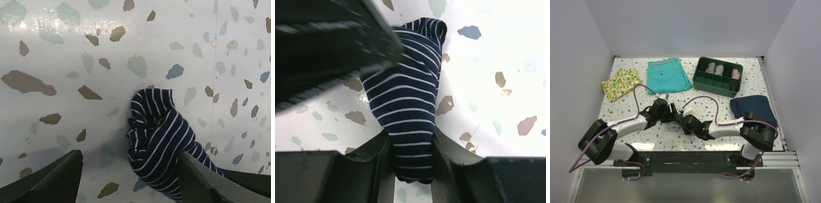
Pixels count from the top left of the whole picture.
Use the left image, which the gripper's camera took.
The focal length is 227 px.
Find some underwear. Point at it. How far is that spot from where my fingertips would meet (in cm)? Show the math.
Where the fingertips would meet: at (129, 156), depth ≈ 14.8 cm
Underwear: at (155, 146), depth ≈ 15.8 cm
Forward = object depth − fingertip depth = 15.8 − 14.8 = 1.0 cm
Right of the fingertips ≈ 1.8 cm
Down from the fingertips ≈ -0.5 cm
Total distance = √(forward² + right² + down²) = √(1.0² + 1.8² + (-0.5)²) = 2.1 cm
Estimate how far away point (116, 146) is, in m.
0.182
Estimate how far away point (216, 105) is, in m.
0.232
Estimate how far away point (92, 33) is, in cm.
15.4
